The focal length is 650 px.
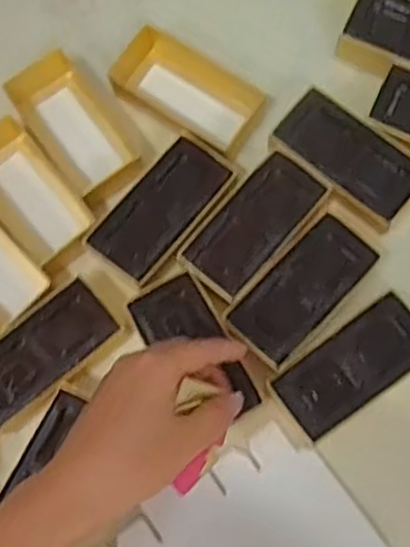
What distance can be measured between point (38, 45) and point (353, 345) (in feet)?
1.179

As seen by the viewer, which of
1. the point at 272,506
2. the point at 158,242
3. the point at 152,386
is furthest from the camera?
the point at 158,242

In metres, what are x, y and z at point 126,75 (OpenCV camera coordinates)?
(-0.063, -0.160, 0.540)

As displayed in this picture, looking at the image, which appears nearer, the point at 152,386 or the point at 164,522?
the point at 152,386

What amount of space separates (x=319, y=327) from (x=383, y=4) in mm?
267

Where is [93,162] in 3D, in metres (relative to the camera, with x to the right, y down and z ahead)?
(-0.087, -0.087, 0.521)

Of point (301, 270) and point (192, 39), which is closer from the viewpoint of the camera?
point (301, 270)

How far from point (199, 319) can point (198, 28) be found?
0.257 meters

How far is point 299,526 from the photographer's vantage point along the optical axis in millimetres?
439

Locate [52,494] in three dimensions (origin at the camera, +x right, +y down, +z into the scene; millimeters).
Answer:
(-73, 107, 309)

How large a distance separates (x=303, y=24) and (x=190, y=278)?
0.239 m

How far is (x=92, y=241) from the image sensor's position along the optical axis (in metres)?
0.487

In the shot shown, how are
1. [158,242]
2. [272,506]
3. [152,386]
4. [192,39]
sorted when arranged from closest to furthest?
[152,386] < [272,506] < [158,242] < [192,39]

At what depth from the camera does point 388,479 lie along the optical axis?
493mm

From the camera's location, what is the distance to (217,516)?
17.64 inches

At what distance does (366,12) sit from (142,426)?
381 mm

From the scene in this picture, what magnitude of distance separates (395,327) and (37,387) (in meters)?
0.256

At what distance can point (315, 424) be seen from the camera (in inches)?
17.14

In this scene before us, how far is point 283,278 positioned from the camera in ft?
1.535

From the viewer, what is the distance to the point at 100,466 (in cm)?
31.5

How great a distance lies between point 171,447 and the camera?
1.082 ft

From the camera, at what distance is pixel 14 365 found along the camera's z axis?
46.7 centimetres

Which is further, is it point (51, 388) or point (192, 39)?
point (192, 39)
